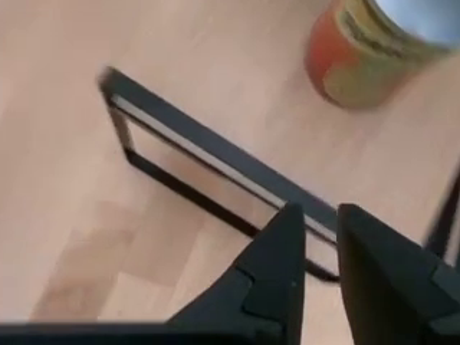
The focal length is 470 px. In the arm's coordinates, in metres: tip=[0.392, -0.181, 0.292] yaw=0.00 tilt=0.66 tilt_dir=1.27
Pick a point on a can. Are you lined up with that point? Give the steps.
Can: at (417, 3)
Going straight down, the gripper lands at: (211, 268)
Error right in the image ≈ 0.064 m
Error up in the image ≈ 0.108 m
Image right, in the arm's axes = (cos(yaw), sin(yaw)) = (cos(0.00), sin(0.00)) = (1.000, 0.000)
Image up, in the arm's axes = (-sin(yaw), cos(yaw)) = (0.000, 1.000)
Move = error right × image right + error up × image up = 0.064 × (1.000, 0.000) + 0.108 × (0.000, 1.000) = (0.064, 0.108) m
Target = tip + move = (0.392, -0.181) + (0.064, 0.108) = (0.456, -0.073) m
Length of the move = √(0.064² + 0.108²) = 0.126 m
Lined up (within 0.02 m)? 0.126 ≥ 0.02, so no
